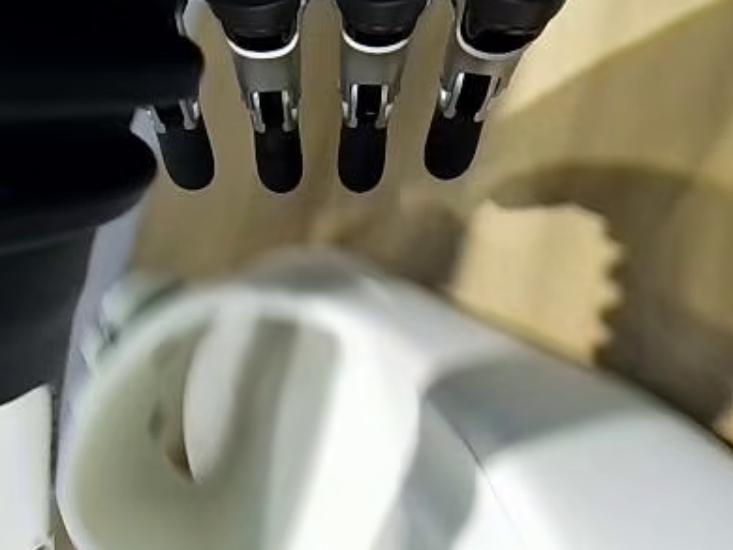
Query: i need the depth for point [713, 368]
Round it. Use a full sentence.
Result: Point [713, 368] has a depth from the camera of 18 centimeters.
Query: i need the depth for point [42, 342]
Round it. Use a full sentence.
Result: Point [42, 342] has a depth from the camera of 7 centimeters.
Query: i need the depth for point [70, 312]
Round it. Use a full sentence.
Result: Point [70, 312] has a depth from the camera of 7 centimeters.
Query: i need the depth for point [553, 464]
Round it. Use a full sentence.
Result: Point [553, 464] has a depth from the camera of 13 centimeters.
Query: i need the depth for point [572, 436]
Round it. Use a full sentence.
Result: Point [572, 436] has a depth from the camera of 14 centimeters.
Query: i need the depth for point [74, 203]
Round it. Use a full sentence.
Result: Point [74, 203] has a depth from the camera of 6 centimeters.
